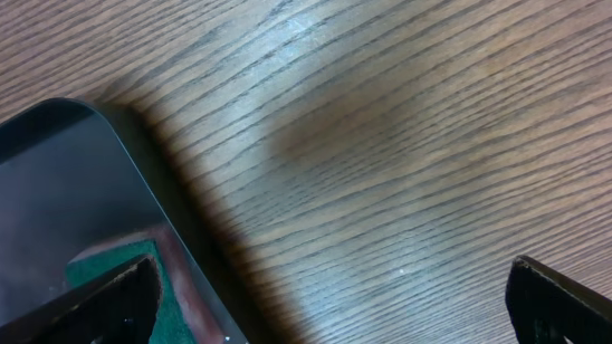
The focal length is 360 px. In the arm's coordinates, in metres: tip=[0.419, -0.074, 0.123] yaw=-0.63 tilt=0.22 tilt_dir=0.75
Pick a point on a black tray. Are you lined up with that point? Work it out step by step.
Black tray: at (78, 185)
Spot straight below the gripper: (324, 154)
Gap right in the image ≈ -0.149 m
Gap up in the image ≈ -0.018 m
Image right, in the arm's axes = (cos(yaw), sin(yaw)) = (cos(-0.63), sin(-0.63)) = (0.808, -0.589)
Image up, in the arm's axes = (-sin(yaw), cos(yaw)) = (0.589, 0.808)
Move = gap right × image right + gap up × image up = -0.149 × (0.808, -0.589) + (-0.018) × (0.589, 0.808) = (-0.131, 0.073) m
New position = tip + move = (0.419, -0.074) + (-0.131, 0.073) = (0.288, -0.001) m
Distance to move = √((-0.131)² + 0.073²) = 0.150 m
Lined up (within 0.02 m)? 0.150 ≥ 0.02, so no
